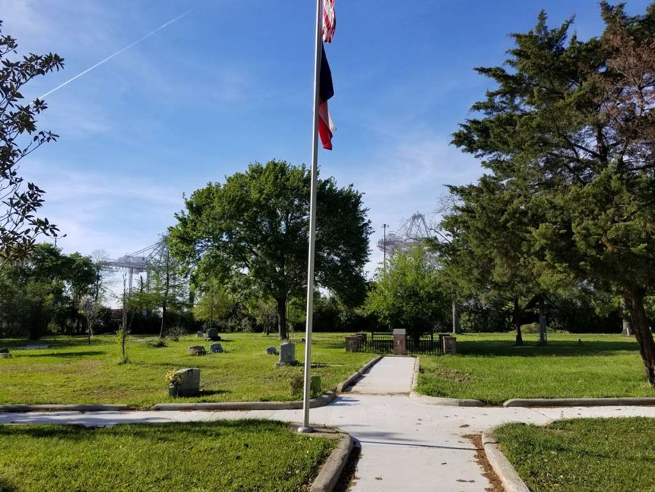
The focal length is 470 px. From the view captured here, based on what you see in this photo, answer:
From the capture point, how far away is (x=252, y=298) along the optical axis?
103 ft

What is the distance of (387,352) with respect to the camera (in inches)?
896

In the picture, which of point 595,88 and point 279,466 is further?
point 595,88

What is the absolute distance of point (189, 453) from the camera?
5.82m

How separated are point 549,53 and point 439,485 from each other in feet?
35.4

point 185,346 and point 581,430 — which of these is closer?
point 581,430

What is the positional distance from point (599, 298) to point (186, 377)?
22.3 m

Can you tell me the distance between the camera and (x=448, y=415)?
8594 millimetres

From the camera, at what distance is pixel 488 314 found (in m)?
51.3

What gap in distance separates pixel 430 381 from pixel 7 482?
31.5 ft

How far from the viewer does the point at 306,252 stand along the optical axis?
2927 cm

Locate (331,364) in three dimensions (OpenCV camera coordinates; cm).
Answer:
(15, 425, 1695)

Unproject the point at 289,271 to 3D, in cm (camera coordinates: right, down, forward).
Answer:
(-243, 166, 3025)

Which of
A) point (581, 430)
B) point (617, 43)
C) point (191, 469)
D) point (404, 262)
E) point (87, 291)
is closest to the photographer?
point (191, 469)

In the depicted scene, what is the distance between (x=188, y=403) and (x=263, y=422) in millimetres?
2426

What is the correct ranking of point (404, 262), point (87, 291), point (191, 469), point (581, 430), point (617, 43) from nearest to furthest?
point (191, 469) < point (581, 430) < point (617, 43) < point (404, 262) < point (87, 291)

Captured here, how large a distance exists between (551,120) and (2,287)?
3814 centimetres

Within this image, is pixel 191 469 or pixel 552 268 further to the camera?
pixel 552 268

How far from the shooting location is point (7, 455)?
5797 mm

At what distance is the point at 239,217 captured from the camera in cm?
3005

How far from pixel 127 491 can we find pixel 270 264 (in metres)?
24.4

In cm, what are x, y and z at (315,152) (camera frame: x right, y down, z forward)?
(-20, -148, 752)

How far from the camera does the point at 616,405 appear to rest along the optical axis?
9.55 metres
